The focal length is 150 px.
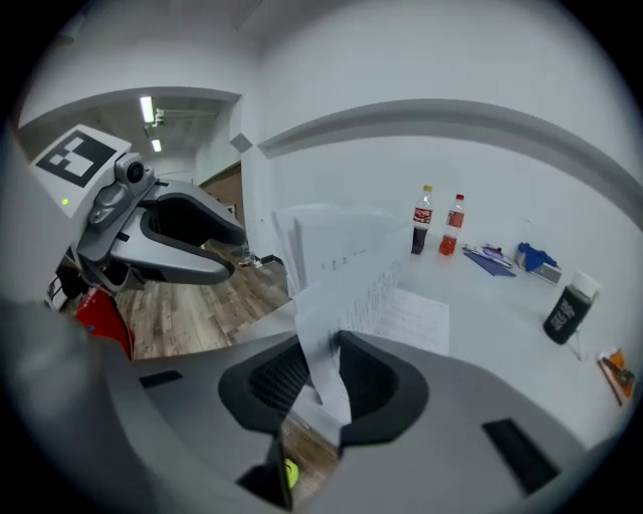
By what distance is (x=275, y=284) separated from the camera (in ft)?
5.403

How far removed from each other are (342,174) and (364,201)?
0.286m

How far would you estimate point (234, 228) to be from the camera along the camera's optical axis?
0.138m

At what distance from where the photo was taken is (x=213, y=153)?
2.546 metres

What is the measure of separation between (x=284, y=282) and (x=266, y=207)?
974 mm

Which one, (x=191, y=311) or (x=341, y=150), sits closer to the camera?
(x=341, y=150)

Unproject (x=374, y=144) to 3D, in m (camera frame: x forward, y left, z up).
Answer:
(0.853, -0.340, 0.767)

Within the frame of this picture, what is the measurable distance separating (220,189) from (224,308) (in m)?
3.071

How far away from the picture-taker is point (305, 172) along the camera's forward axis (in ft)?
4.289

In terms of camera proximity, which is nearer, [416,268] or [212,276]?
[212,276]

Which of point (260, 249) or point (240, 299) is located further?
point (260, 249)

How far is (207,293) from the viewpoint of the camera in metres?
1.400

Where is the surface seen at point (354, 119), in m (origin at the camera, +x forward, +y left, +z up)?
(0.854, -0.218, 0.988)

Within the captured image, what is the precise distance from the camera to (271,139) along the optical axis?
127.2 centimetres

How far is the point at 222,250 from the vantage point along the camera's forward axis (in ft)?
7.969

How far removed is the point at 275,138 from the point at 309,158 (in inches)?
18.34

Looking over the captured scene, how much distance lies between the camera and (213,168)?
2728 mm

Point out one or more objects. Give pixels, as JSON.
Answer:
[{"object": "lifted page", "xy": [348, 290]}]
